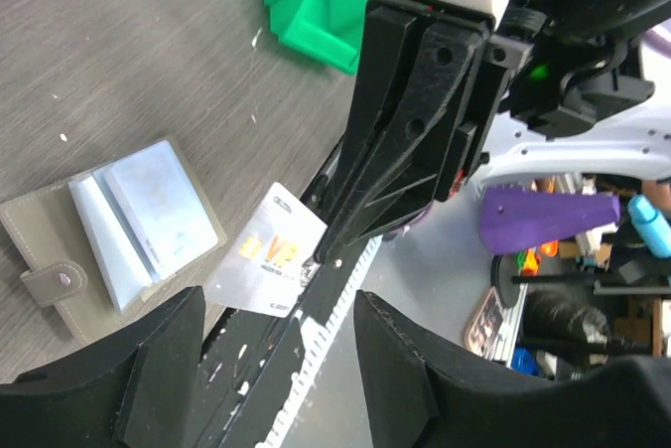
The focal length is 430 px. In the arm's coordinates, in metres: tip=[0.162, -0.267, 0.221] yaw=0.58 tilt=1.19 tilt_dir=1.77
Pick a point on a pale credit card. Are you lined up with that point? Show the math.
Pale credit card: at (254, 283)
Where the gripper would land, going straight down: (90, 301)
Error right in the picture ≈ 0.021 m
Error up in the picture ≈ 0.007 m
Picture right, in the arm's axes = (cos(yaw), sin(yaw)) = (cos(0.58), sin(0.58)) = (0.836, 0.548)
Picture up, in the arm's axes = (-sin(yaw), cos(yaw)) = (-0.548, 0.836)
Move = error right * picture right + error up * picture up = 0.021 * (0.836, 0.548) + 0.007 * (-0.548, 0.836) = (0.014, 0.017) m
New position = tip + move = (0.162, -0.267) + (0.014, 0.017) = (0.176, -0.250) m
Distance to move = sqrt(0.014^2 + 0.017^2) = 0.022 m
Lined up (within 0.02 m)? 0.022 >= 0.02, so no
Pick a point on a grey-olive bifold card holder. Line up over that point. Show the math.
Grey-olive bifold card holder: at (110, 228)
Where the gripper would land, going straight down: (90, 301)
Error right in the picture ≈ 0.014 m
Error up in the picture ≈ 0.052 m
Picture right, in the arm's axes = (cos(yaw), sin(yaw)) = (cos(0.58), sin(0.58)) = (0.836, 0.548)
Picture up, in the arm's axes = (-sin(yaw), cos(yaw)) = (-0.548, 0.836)
Move = error right * picture right + error up * picture up = 0.014 * (0.836, 0.548) + 0.052 * (-0.548, 0.836) = (-0.017, 0.051) m
New position = tip + move = (0.162, -0.267) + (-0.017, 0.051) = (0.145, -0.216) m
Distance to move = sqrt((-0.017)^2 + 0.051^2) = 0.054 m
Lined up before the move (within 0.02 m)? 0.054 >= 0.02, so no
